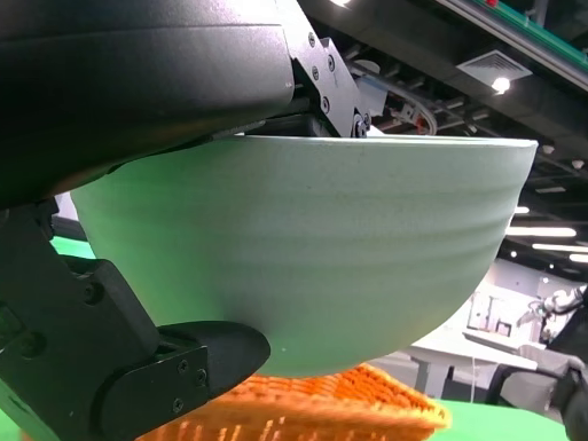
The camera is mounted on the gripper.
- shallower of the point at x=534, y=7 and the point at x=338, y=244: The point at x=338, y=244.
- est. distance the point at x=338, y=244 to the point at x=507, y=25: 3.62 m.
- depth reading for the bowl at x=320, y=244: 0.10 m.
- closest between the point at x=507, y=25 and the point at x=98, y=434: The point at x=98, y=434.
